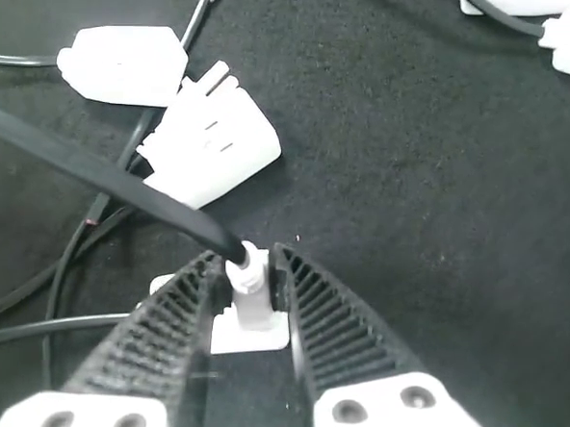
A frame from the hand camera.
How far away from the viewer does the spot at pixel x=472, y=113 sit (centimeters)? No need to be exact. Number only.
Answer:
19
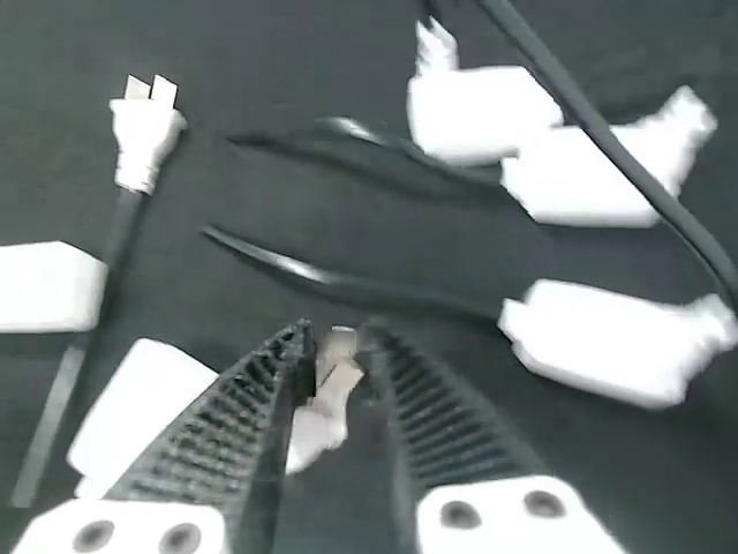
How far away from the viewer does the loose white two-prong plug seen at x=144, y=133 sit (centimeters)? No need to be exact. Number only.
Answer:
23
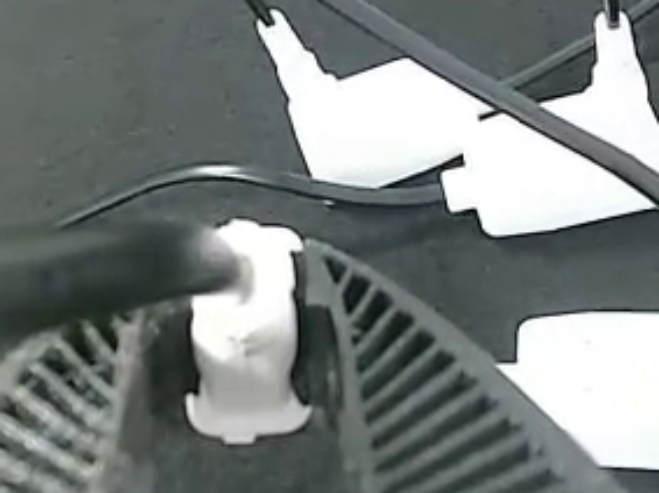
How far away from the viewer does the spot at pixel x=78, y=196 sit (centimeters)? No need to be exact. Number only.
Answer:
32
